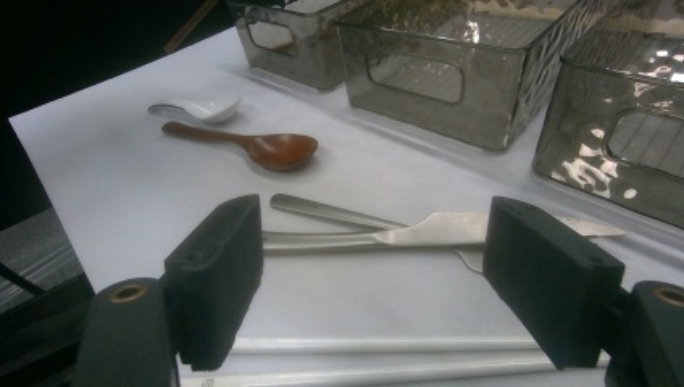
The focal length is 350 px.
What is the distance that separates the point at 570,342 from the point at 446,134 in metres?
0.219

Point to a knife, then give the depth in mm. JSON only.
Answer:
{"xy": [450, 231], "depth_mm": 200}

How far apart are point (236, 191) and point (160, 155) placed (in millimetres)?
106

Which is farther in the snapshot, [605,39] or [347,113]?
[347,113]

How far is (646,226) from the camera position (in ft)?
0.627

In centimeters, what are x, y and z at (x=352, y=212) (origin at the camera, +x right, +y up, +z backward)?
(0.8, -1.1, -23.2)

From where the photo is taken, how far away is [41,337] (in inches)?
10.26

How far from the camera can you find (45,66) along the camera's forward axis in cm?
101.8

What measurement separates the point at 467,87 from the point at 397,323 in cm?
15.9

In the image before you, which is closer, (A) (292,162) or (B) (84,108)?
(A) (292,162)

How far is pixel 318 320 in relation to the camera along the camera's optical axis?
184 millimetres

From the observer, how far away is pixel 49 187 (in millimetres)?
311

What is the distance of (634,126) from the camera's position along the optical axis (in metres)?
0.170

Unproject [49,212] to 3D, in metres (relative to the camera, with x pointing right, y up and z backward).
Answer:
(-1.079, -0.062, -1.285)

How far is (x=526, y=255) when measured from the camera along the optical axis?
82 mm

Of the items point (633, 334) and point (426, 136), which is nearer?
point (633, 334)

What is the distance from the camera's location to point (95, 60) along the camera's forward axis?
3.597 ft

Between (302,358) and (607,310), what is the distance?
0.138 metres
